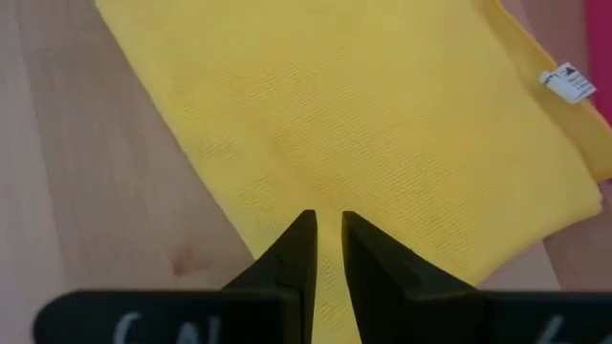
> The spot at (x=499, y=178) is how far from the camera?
approx. 165 millimetres
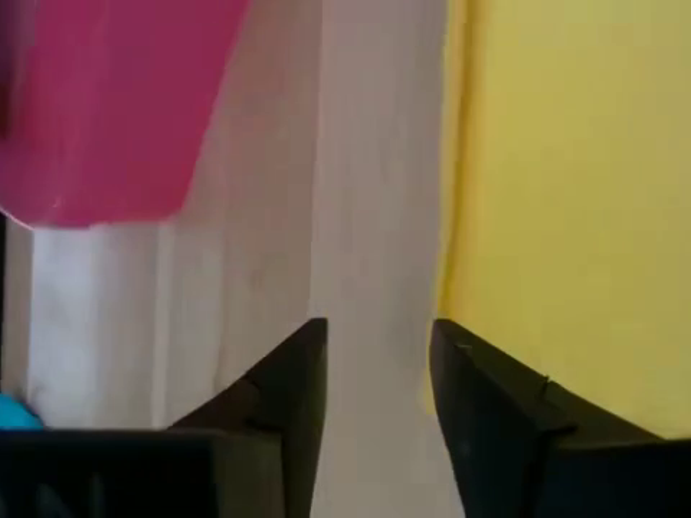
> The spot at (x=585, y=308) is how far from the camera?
approx. 151 millimetres
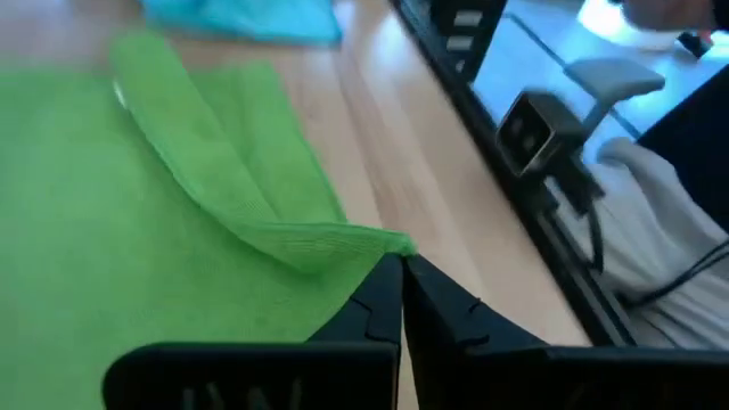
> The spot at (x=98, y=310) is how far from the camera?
approx. 164 millimetres
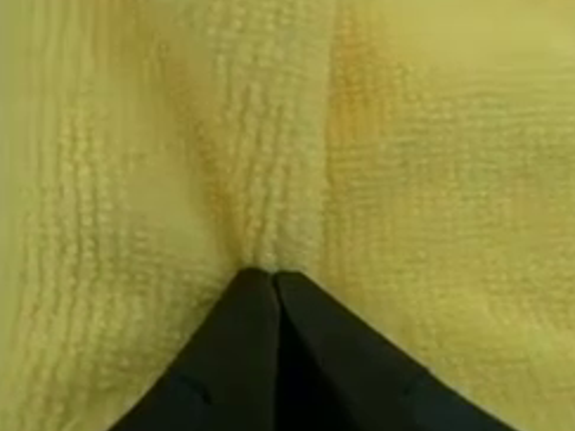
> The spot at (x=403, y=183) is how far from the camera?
approx. 112 millimetres
